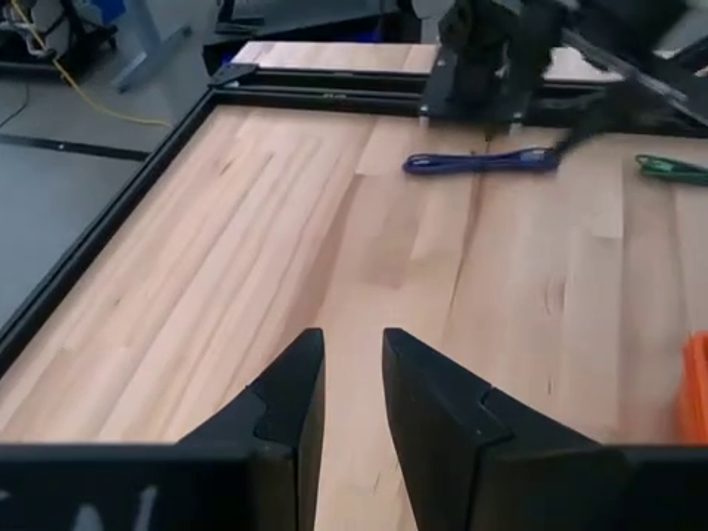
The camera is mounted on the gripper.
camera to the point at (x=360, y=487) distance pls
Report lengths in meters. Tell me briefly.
About 0.345 m.
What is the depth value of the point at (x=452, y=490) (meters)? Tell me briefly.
Approximately 0.068 m.
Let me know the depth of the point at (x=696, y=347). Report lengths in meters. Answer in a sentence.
The point at (x=696, y=347) sits about 0.318 m away.
